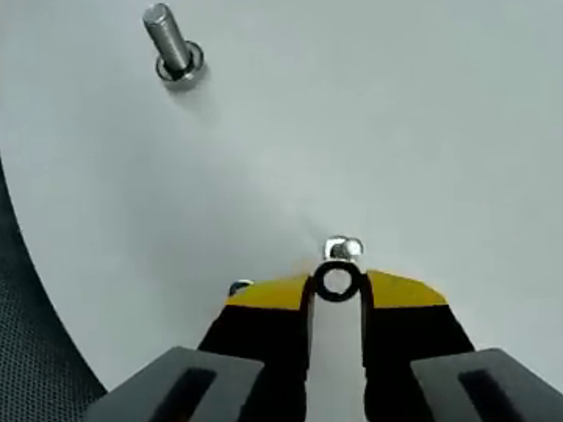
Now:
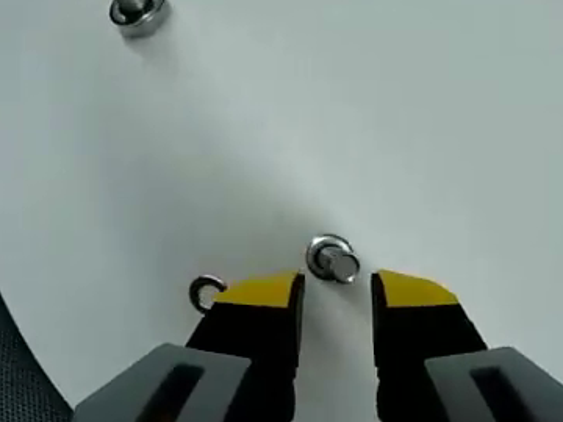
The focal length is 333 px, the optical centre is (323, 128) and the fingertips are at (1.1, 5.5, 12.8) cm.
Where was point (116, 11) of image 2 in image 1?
[161, 67]
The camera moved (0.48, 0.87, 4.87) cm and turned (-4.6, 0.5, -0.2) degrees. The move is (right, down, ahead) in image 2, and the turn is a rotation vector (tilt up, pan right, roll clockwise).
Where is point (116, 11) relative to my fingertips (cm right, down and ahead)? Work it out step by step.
In image 1: (161, 67)
Lens distortion: too large to triangulate
Estimated depth ~ 15.9 cm
Right of the camera ~ -12.2 cm
Down from the camera ~ -6.9 cm
Offset = (right, down, depth) - fingertips = (-12.2, -6.9, 15.9) - (1.1, 5.5, 12.8) = (-13.3, -12.4, 3.1) cm
Is that point where the fingertips would close? no
